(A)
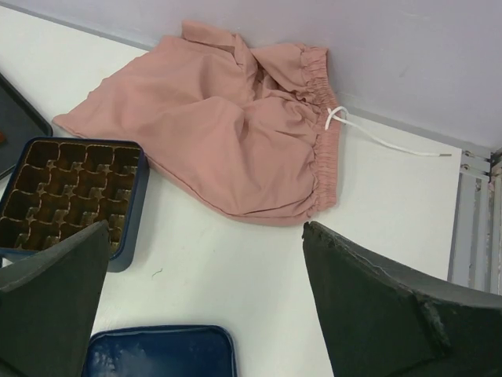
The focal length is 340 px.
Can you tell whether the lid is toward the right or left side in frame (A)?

left

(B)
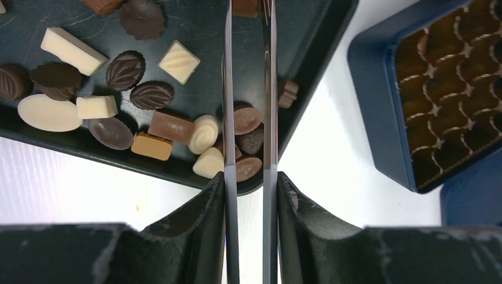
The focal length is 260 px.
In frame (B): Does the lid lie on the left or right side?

right

